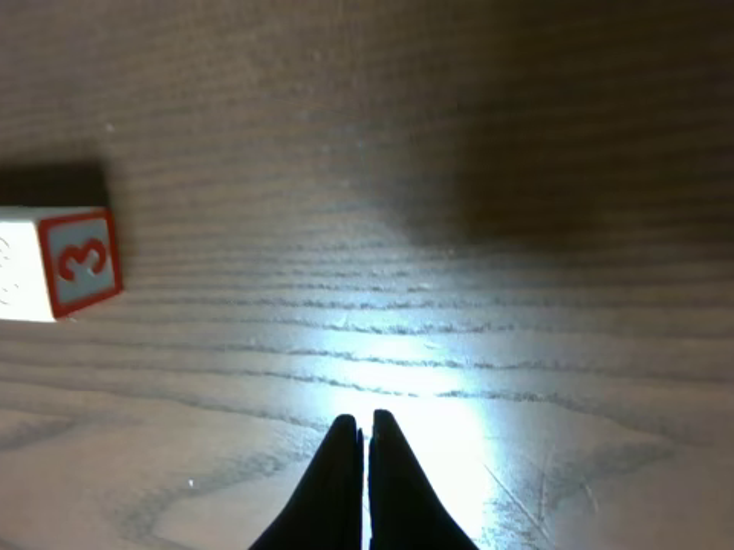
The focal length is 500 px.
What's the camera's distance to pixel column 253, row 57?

13.4 cm

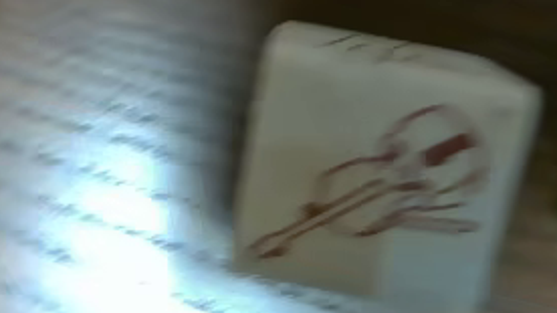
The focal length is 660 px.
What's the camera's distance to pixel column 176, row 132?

10.9 cm

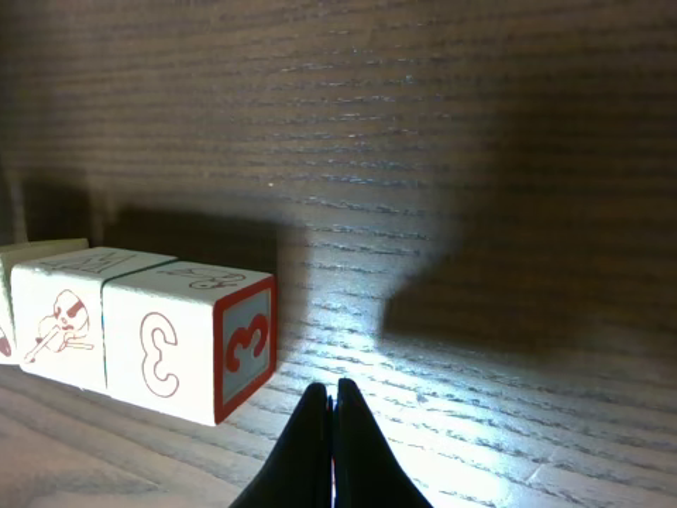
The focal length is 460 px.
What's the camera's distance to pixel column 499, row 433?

10.7 cm

